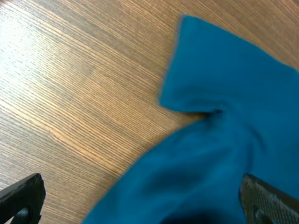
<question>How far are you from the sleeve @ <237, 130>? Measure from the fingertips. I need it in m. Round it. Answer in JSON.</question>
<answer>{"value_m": 0.24}</answer>
